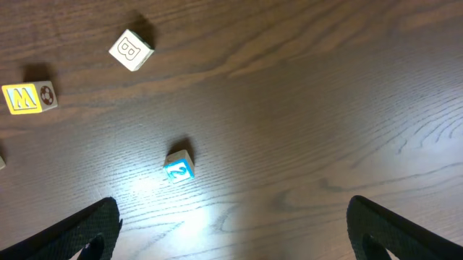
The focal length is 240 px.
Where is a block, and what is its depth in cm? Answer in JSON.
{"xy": [131, 50], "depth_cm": 23.7}
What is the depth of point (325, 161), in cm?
34.3
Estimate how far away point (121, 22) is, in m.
0.256
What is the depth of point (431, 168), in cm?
37.4
